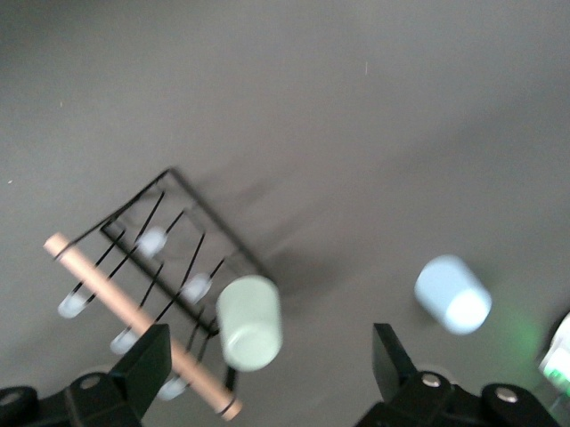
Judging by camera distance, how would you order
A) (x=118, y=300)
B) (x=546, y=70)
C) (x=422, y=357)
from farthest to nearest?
1. (x=422, y=357)
2. (x=546, y=70)
3. (x=118, y=300)

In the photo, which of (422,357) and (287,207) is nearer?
(287,207)

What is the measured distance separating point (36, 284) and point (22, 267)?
0.097ft

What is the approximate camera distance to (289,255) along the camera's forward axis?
0.496 m

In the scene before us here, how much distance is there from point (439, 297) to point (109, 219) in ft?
1.500

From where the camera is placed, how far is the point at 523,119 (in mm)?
458

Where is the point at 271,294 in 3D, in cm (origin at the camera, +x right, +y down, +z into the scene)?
(-1.9, 9.2, 39.7)

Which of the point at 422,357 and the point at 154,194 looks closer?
the point at 154,194

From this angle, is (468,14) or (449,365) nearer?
(468,14)

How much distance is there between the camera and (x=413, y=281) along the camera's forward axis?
0.521m

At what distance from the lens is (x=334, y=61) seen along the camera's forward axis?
0.422 metres

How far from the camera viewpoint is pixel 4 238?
0.463 meters

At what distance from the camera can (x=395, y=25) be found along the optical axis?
41.4 cm

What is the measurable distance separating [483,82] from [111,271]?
1.848 feet

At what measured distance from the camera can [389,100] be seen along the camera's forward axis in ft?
1.443

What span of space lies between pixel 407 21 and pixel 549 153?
0.892ft

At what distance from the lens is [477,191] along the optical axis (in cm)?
48.5

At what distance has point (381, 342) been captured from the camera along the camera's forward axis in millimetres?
133

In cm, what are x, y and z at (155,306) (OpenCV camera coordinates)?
(-19.5, 13.6, 50.7)

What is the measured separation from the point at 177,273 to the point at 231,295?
148 mm

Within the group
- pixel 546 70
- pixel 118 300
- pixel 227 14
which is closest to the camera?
pixel 118 300

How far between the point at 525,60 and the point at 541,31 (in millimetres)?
35

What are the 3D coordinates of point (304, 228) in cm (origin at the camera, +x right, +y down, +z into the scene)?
(2.3, 1.9, 48.5)
